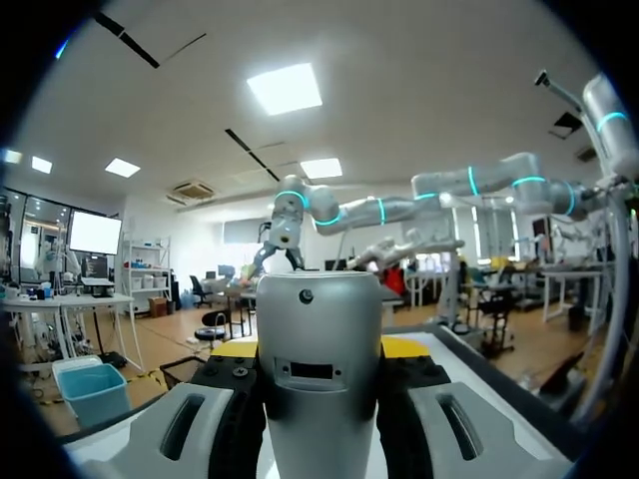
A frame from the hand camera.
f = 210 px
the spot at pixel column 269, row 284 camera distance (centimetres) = 7.8
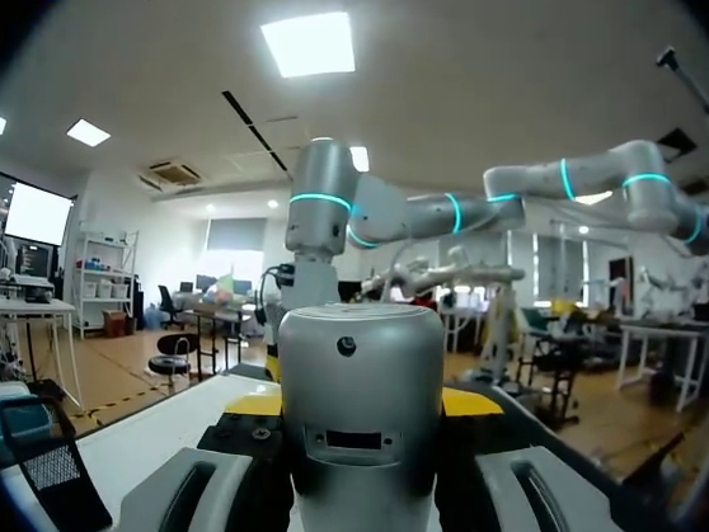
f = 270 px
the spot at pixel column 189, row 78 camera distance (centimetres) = 153.5
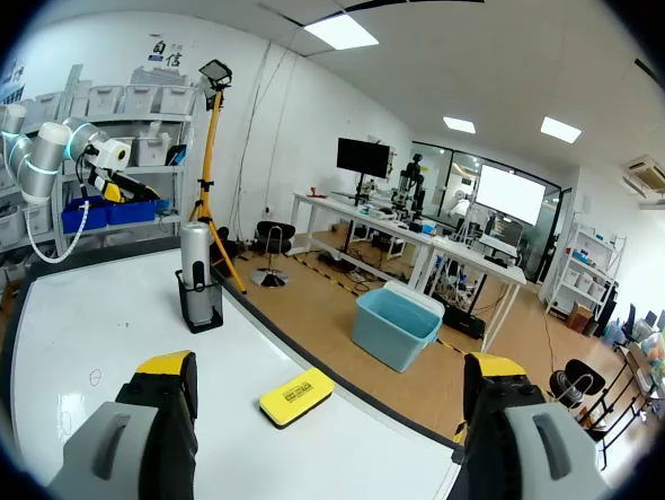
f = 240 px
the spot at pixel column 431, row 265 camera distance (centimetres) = 181.1
